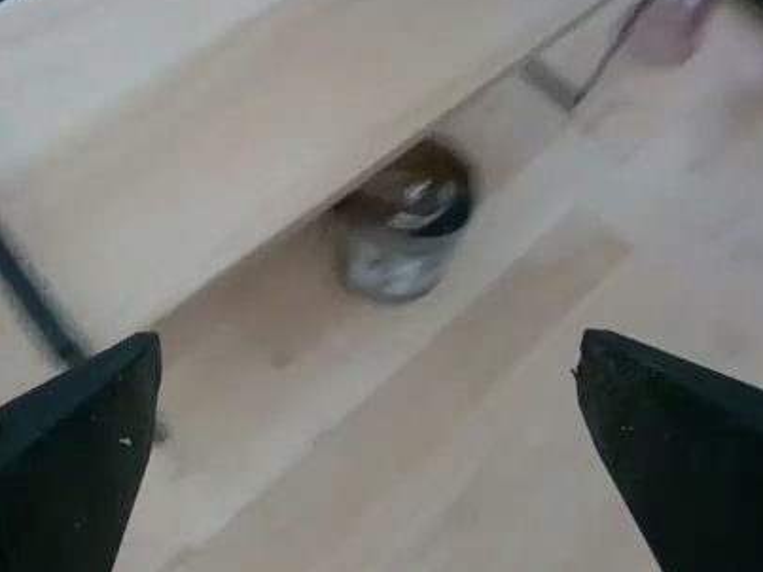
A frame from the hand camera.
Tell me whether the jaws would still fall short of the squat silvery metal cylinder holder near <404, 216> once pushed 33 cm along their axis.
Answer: No.
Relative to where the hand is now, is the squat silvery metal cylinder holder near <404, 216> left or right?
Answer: Right.
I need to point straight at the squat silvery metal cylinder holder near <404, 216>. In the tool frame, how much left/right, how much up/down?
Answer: 4.3 cm to the right, then 4.6 cm down.
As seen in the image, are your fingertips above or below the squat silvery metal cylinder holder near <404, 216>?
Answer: Below.
